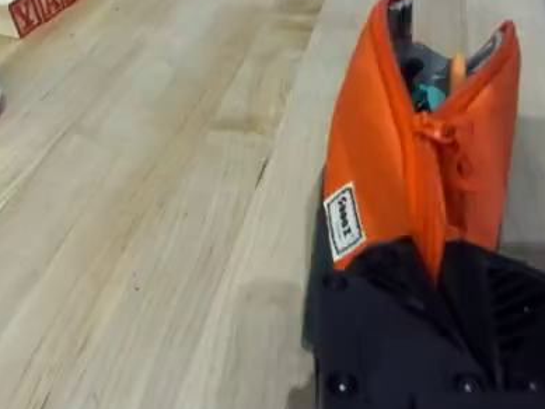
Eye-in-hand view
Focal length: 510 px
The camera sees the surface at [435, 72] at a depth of 31 cm.
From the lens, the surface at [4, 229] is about 29 cm away.
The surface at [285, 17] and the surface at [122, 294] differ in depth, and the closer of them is the surface at [122, 294].
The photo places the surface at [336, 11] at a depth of 48 cm.
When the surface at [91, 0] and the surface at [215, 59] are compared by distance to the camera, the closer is the surface at [215, 59].
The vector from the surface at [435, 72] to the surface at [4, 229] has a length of 27 cm.
